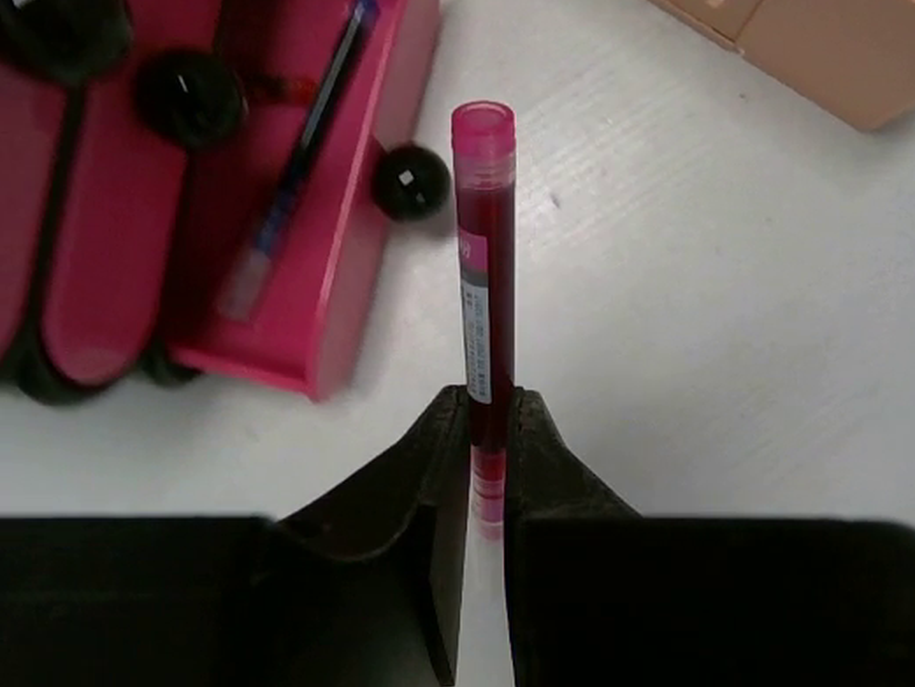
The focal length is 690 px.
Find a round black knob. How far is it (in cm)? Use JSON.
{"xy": [48, 6], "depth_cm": 13.9}
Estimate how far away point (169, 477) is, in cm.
30.1
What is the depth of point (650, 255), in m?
0.29
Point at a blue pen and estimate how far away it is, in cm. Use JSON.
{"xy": [239, 299], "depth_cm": 27.8}
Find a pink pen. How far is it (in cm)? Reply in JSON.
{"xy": [482, 123], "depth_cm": 10.1}
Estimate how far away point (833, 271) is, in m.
0.29
